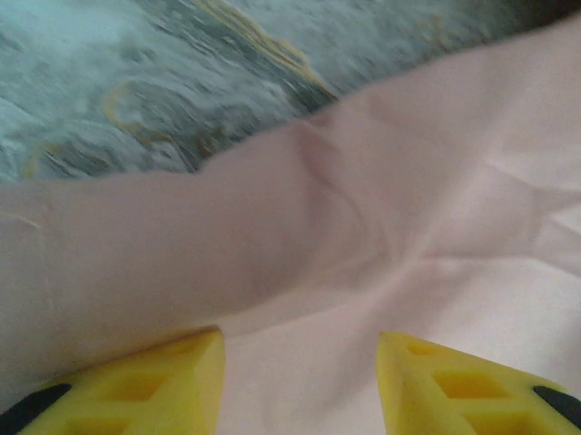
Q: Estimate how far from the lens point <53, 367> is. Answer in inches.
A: 3.6 in
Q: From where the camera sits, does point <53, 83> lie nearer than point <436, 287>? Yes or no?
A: Yes
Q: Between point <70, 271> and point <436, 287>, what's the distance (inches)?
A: 4.6 in
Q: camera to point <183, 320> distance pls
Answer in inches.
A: 3.9 in
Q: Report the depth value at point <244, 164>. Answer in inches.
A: 3.8 in
